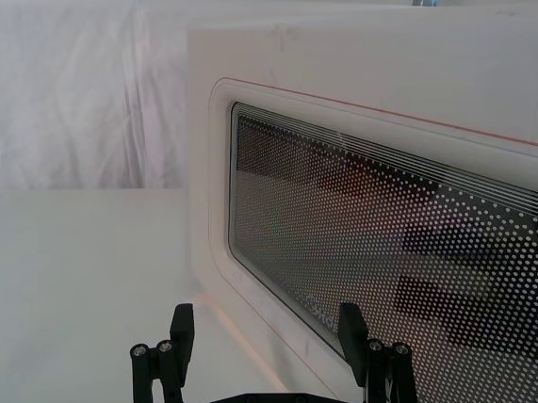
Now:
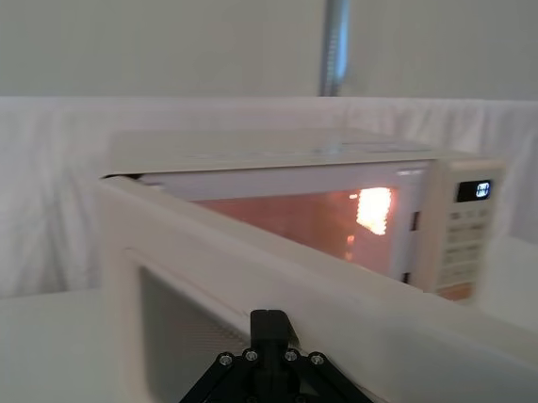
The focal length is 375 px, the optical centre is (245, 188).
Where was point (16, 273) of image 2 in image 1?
[99, 170]
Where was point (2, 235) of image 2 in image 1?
[88, 132]
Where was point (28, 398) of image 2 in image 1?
[112, 260]
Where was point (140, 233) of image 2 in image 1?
[237, 54]
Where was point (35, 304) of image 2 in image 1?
[116, 195]
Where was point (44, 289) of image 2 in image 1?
[123, 188]
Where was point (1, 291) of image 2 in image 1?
[86, 186]
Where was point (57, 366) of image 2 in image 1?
[136, 240]
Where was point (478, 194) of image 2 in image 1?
out of view
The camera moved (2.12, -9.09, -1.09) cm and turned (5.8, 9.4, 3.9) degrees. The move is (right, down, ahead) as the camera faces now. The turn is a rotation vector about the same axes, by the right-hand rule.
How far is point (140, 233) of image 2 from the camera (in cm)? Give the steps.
Match in image 1: (237, 54)
Lens distortion: small
Without the rotation = (237, 54) rotated by (-5.8, -9.4, -3.9) degrees = (168, 96)
Disparity in y = 96 - 233 = -137 px
Pixels from centre = 96 - 188 = -92 px
Depth = (focal length * move down - pixels from centre * move ahead) / disparity = (375 * (-9.09) - (-92) * (-1.09)) / (-137) = (-3408.75 - 100.28) / (-137) = -3509.03 / (-137) = 25.6 cm
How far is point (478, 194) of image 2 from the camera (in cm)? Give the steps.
Match in image 1: out of view, so can't triangulate
Depth ≈ 42.1 cm
